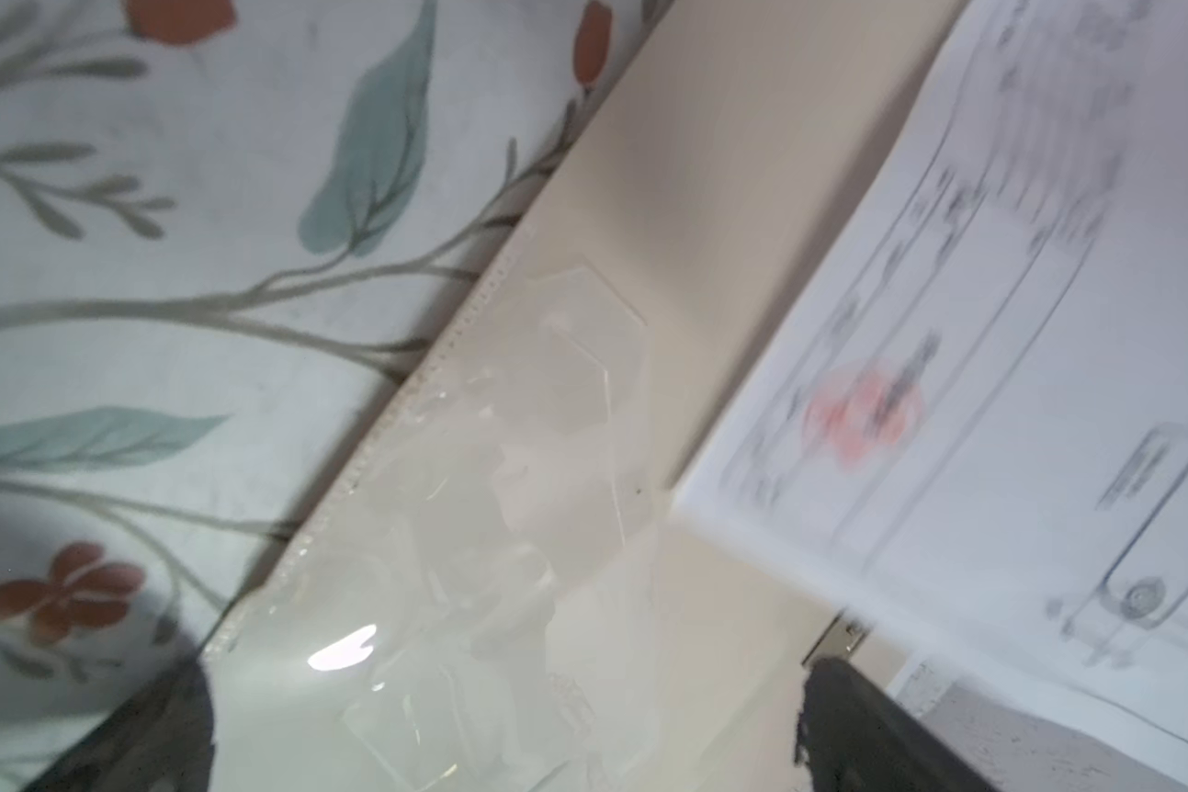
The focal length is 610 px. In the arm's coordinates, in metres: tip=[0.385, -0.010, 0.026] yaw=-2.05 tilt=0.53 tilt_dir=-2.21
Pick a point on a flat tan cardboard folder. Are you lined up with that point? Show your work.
Flat tan cardboard folder: at (735, 83)
Going straight down, the gripper lands at: (435, 567)
Error right in the image: about 0.059 m
Error up in the image: about 0.073 m
Image right, in the arm's axes = (cos(yaw), sin(yaw)) = (cos(-2.05), sin(-2.05)) = (-0.461, -0.887)
Image up, in the arm's axes = (-sin(yaw), cos(yaw)) = (0.887, -0.461)
Move = error right * image right + error up * image up = 0.059 * (-0.461, -0.887) + 0.073 * (0.887, -0.461) = (0.038, -0.086) m
New position = tip + move = (0.385, -0.010) + (0.038, -0.086) = (0.423, -0.096) m
Length of the move = sqrt(0.038^2 + (-0.086)^2) = 0.094 m
Lined up (within 0.02 m)? 0.094 >= 0.02, so no
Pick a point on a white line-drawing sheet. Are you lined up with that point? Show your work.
White line-drawing sheet: at (1116, 369)
Going straight down, the gripper lands at: (435, 567)
Error right in the image: about 0.176 m
Error up in the image: about 0.004 m
Image right, in the arm's axes = (cos(yaw), sin(yaw)) = (cos(-2.05), sin(-2.05)) = (-0.461, -0.887)
Image up, in the arm's axes = (-sin(yaw), cos(yaw)) = (0.887, -0.461)
Move = error right * image right + error up * image up = 0.176 * (-0.461, -0.887) + 0.004 * (0.887, -0.461) = (-0.078, -0.158) m
New position = tip + move = (0.385, -0.010) + (-0.078, -0.158) = (0.307, -0.168) m
Length of the move = sqrt((-0.078)^2 + (-0.158)^2) = 0.176 m
Lined up (within 0.02 m)? 0.176 >= 0.02, so no
